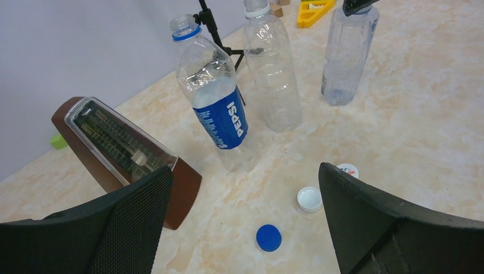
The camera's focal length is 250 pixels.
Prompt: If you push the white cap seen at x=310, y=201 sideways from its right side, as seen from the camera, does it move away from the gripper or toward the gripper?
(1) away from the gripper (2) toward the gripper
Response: 2

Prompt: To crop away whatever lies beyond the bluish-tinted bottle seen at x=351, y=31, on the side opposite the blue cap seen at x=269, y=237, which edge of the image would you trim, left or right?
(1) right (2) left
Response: 1

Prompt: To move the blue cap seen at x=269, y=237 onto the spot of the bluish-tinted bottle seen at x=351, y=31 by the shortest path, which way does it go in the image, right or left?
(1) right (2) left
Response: 1

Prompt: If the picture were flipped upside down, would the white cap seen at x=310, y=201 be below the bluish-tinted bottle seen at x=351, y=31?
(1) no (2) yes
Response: 1

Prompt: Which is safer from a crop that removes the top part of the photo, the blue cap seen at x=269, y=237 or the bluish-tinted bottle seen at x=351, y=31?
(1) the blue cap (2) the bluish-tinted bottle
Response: 1

